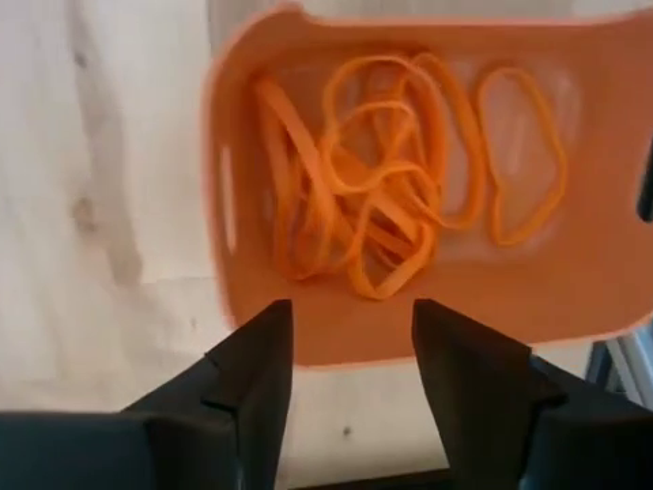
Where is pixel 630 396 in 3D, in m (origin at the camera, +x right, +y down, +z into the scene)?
(0.144, 0.072, 0.212)

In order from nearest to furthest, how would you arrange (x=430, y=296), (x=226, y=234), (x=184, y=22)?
(x=226, y=234), (x=184, y=22), (x=430, y=296)

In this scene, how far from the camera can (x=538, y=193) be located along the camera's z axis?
192 millimetres

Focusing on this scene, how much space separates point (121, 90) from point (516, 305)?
16.6cm

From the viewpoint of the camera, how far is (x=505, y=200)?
0.192 m

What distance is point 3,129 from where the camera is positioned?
153 mm

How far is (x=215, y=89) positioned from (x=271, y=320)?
58mm

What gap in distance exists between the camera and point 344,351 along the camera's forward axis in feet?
0.475

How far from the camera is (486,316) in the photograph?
163 millimetres

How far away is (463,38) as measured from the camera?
14.7 cm

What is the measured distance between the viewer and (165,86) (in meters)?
0.158

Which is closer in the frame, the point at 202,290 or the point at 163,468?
the point at 163,468

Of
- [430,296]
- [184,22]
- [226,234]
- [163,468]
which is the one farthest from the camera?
[430,296]

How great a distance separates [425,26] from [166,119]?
0.313 ft

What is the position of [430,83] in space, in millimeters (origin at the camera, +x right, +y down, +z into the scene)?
(38, -59, 163)

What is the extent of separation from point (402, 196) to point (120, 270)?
117 millimetres

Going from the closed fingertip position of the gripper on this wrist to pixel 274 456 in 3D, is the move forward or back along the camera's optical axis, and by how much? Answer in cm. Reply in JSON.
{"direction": "back", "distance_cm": 2.7}

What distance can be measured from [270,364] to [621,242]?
0.499 feet

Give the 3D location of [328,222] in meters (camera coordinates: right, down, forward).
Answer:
(0.001, -0.008, 0.157)

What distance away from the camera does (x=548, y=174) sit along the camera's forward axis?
0.190 metres

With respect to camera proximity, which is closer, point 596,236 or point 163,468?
point 163,468

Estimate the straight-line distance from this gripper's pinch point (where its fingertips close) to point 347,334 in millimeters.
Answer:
44

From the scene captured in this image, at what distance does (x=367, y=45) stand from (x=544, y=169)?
9.5 centimetres

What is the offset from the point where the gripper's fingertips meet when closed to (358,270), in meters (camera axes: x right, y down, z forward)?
(0.005, -0.011, 0.056)

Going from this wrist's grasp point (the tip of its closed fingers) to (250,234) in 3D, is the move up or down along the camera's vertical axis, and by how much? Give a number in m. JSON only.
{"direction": "up", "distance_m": 0.024}

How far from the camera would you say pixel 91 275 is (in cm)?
17.6

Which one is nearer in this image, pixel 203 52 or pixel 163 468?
pixel 163 468
